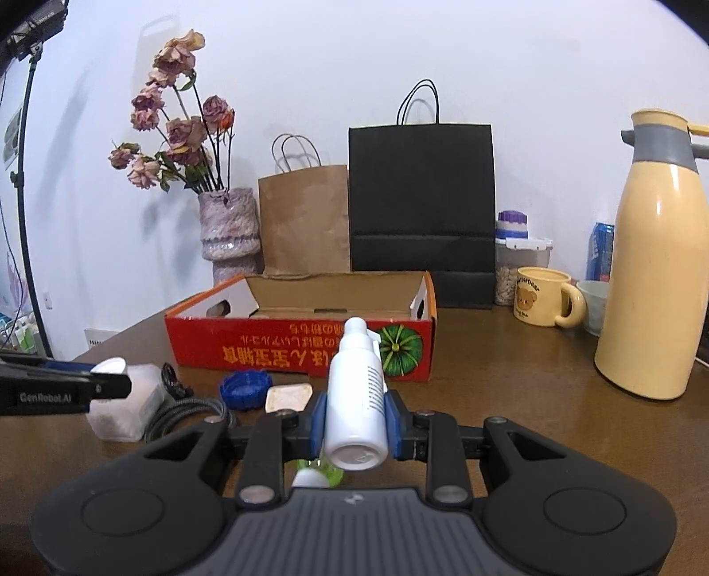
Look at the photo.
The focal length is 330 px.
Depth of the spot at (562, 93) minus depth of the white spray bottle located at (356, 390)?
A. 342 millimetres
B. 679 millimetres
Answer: A.
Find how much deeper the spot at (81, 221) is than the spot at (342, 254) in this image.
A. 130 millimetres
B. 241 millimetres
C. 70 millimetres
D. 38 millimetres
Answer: B.
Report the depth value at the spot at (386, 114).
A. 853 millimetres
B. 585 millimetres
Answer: B.
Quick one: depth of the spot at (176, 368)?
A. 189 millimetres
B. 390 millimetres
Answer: B.
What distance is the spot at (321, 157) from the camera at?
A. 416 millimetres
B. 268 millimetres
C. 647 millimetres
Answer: C.
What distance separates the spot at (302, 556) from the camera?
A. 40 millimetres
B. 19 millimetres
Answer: A.
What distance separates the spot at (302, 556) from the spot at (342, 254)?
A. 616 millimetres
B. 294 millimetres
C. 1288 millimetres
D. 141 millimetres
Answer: A.
